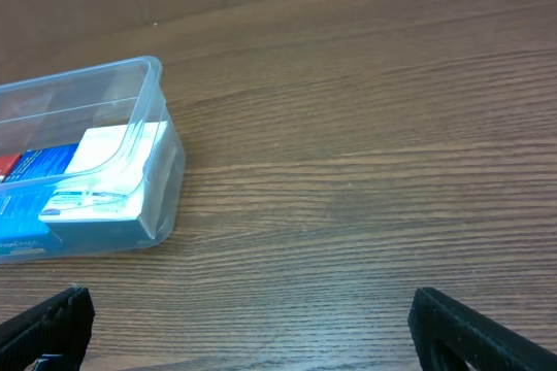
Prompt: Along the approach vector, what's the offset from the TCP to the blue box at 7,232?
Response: Something like 14 centimeters.

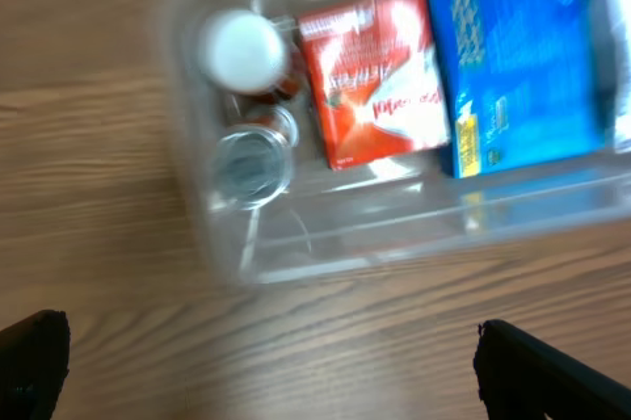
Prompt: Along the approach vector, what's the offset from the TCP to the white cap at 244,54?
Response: Something like 9 centimeters.

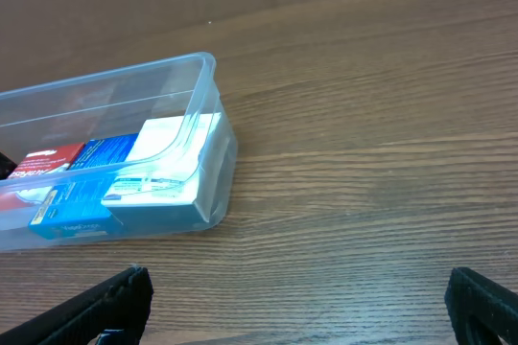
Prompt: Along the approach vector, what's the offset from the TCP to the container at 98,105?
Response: Something like 23 centimeters.

